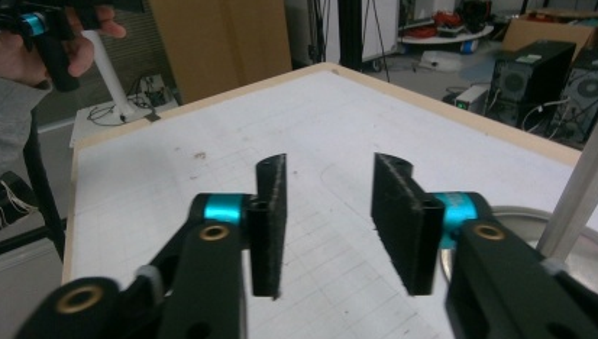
The camera's distance to pixel (314, 160) comes out to 0.4 m.
From the viewpoint of this photo, pixel (539, 96) is 1.5 m away.
Pixel (440, 29) is at a depth of 2.7 m.
From the lens, pixel (216, 151) is about 0.5 m away.
Pixel (51, 141) is farther from the camera than pixel (207, 36) by 0.4 m.
